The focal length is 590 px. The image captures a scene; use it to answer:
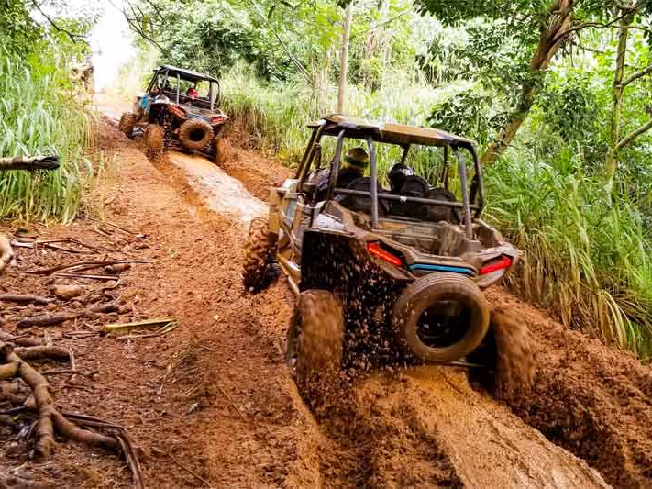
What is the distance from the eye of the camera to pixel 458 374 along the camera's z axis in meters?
3.77

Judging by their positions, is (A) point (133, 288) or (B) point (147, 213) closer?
(A) point (133, 288)

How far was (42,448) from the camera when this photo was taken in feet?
7.69

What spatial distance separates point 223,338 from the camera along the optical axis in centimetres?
428

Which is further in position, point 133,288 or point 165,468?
point 133,288

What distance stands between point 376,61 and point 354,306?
29.8ft

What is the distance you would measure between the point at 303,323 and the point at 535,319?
2556 mm

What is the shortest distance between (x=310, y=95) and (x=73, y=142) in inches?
231

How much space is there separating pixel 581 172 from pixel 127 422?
16.6 ft

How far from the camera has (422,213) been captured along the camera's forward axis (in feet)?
13.9

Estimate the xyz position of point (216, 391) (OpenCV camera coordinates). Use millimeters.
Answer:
(-612, 823, 3309)

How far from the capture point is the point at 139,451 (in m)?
2.59

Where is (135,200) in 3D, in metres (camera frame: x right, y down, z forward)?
(-2.58, -0.60, 7.97)

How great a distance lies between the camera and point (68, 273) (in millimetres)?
4944

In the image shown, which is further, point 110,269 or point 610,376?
point 110,269

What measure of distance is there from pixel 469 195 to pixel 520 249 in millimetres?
1365

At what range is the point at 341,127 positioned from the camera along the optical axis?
4.06 metres

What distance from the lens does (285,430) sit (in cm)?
294

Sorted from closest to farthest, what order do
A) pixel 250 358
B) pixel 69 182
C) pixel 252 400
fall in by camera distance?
pixel 252 400 → pixel 250 358 → pixel 69 182

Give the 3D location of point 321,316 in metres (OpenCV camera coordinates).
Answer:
(-0.03, 0.40, 3.30)

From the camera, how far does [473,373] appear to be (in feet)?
12.4

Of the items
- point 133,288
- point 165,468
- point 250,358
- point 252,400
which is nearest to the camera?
point 165,468

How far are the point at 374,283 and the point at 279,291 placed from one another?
187cm
